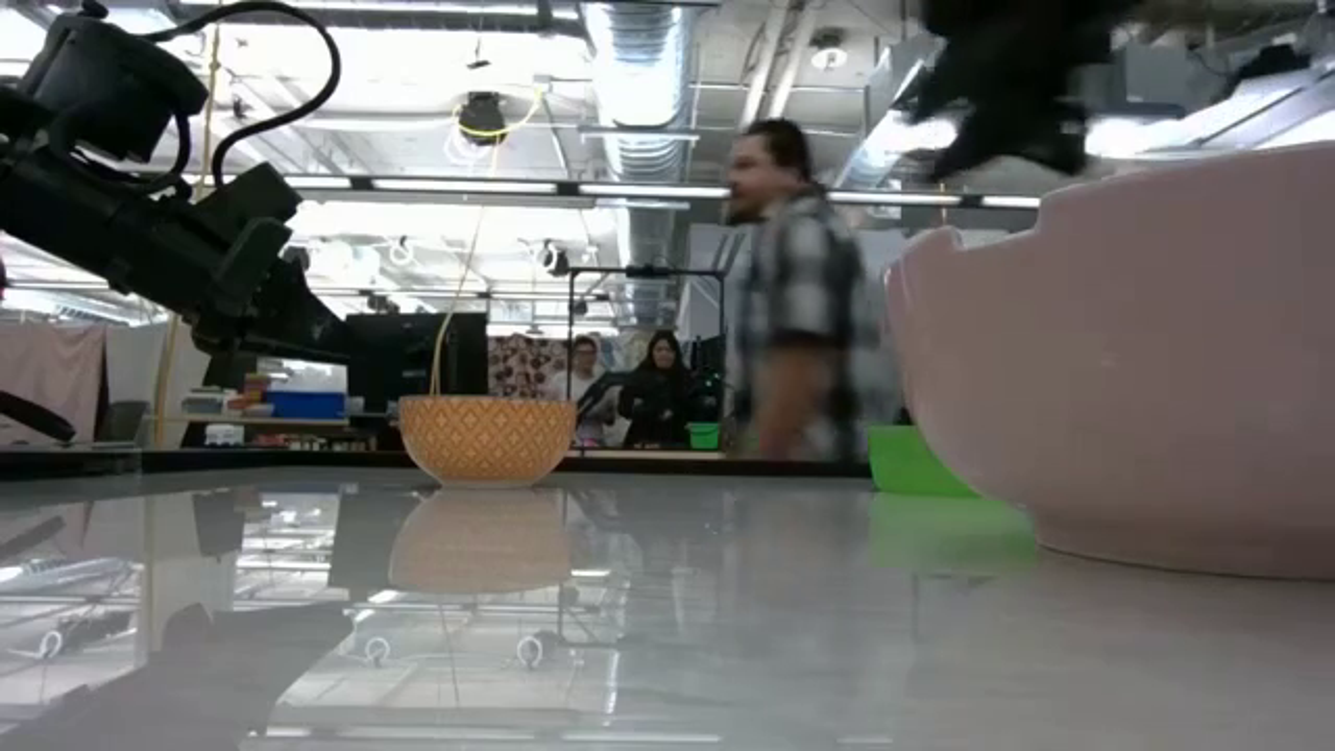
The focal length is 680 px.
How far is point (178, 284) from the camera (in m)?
0.41
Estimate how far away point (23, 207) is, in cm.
37.1
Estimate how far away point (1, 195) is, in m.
0.37
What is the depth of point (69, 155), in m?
0.39
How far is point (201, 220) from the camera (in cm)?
41.5
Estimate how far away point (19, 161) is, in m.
0.37
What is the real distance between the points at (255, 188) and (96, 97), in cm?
8.7
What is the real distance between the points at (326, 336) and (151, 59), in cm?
18.3
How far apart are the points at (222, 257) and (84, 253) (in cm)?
10.0
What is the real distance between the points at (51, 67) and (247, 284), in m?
0.18
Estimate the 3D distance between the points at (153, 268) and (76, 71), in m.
0.11
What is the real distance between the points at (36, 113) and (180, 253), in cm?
11.0
